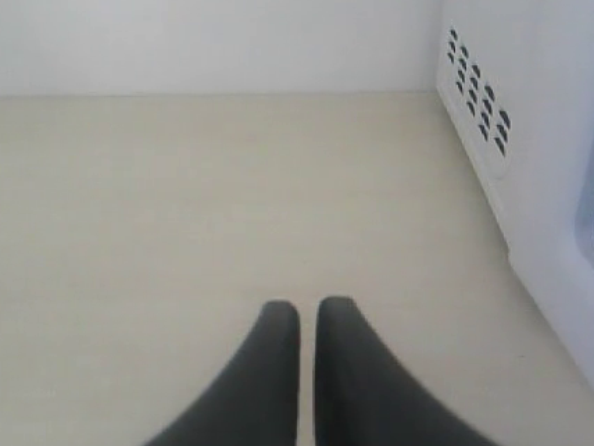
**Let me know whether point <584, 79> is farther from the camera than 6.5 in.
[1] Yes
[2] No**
[1]

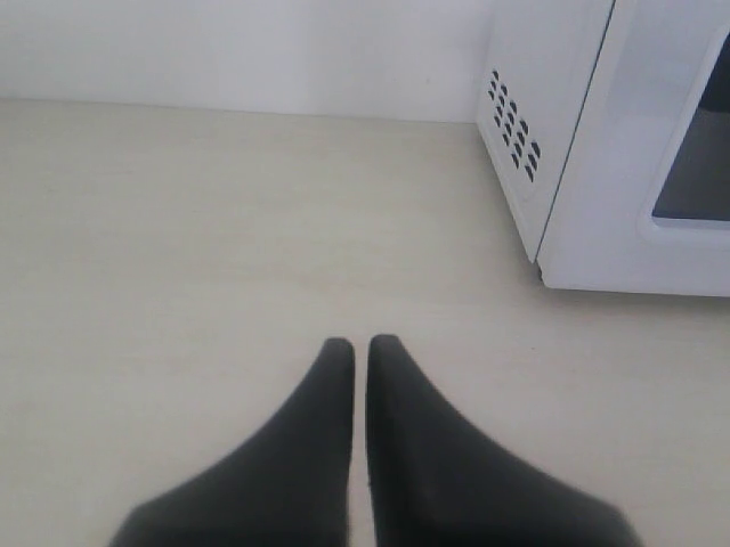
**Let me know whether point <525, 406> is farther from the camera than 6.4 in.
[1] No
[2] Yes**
[2]

